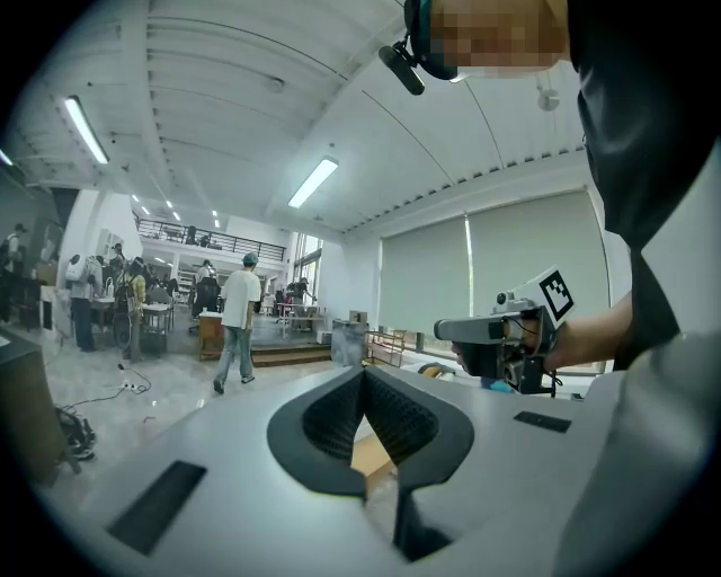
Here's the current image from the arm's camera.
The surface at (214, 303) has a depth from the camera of 2.88 m.
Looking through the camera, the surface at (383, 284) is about 3.32 m away.
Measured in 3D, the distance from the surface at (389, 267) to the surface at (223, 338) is 3.19 m.
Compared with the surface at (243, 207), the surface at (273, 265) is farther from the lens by 2.69 m.
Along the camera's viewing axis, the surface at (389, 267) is 3.26 m out.
